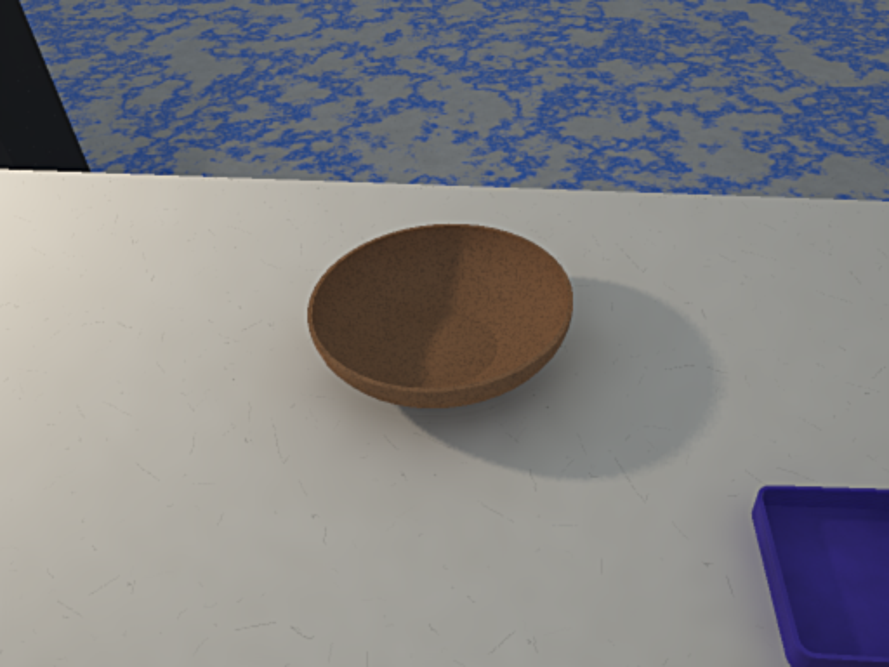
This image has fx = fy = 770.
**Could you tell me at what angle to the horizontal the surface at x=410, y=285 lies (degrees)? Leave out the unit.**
31

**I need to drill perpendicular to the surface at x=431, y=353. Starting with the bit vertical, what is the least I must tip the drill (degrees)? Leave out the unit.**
0

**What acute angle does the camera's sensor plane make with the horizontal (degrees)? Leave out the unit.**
49

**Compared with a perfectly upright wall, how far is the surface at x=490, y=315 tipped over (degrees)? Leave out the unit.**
68

